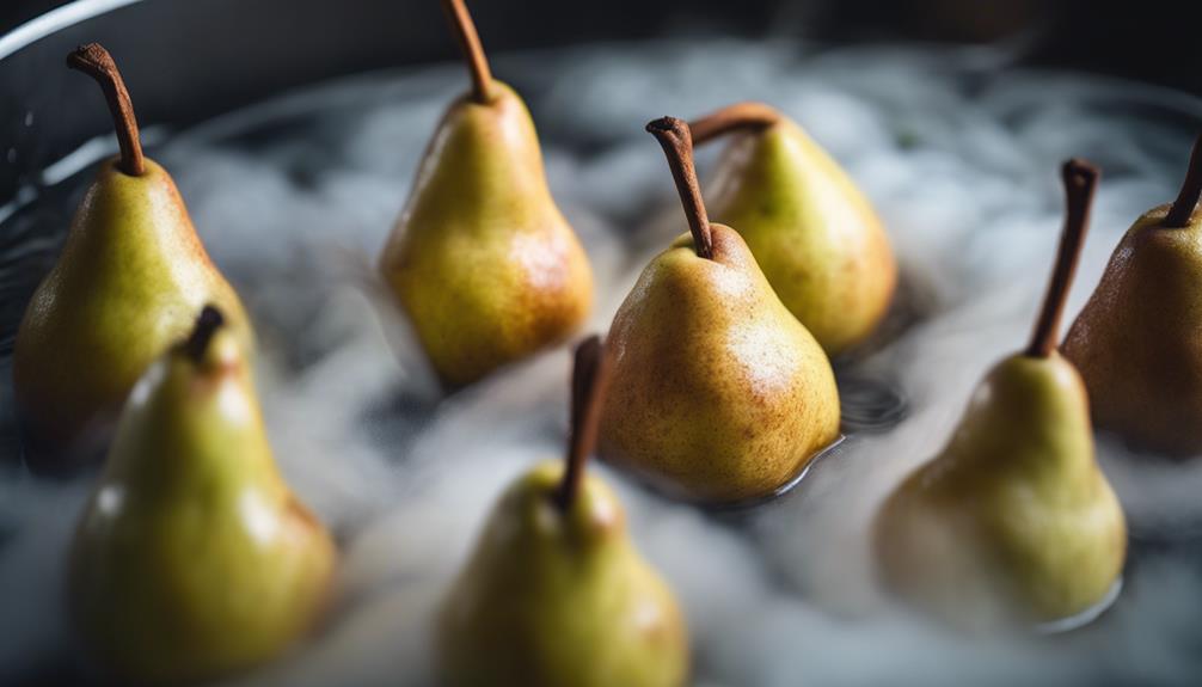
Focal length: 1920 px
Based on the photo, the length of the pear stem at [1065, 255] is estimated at 2 in.
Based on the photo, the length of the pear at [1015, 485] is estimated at 4 in.
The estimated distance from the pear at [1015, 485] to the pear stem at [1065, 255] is 2 in.
